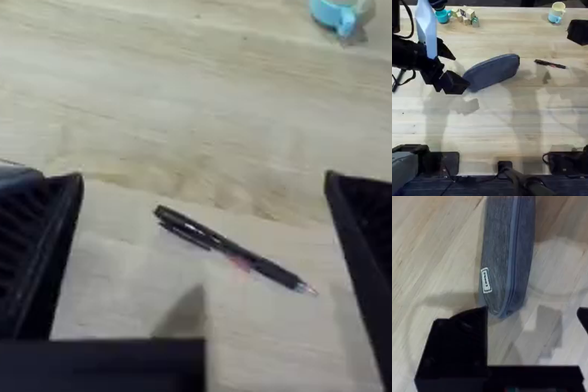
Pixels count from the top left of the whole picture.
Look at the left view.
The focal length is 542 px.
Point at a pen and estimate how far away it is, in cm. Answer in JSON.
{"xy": [234, 251], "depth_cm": 43.2}
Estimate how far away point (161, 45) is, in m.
0.529
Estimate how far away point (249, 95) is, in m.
0.503
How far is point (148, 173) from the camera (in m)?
0.470
